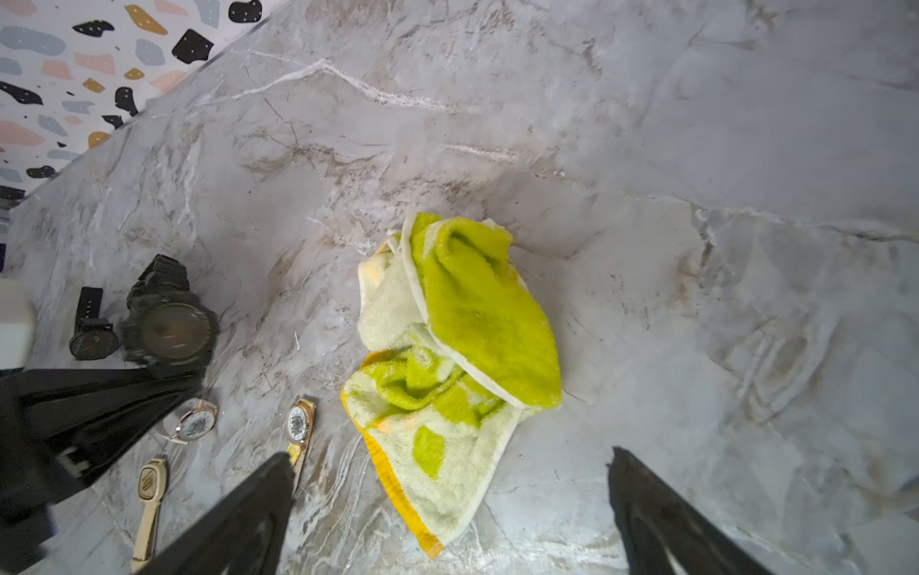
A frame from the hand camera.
Along the approach direction, how far must the gripper still advance to reach the cloth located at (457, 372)? No need to be exact.
11 cm
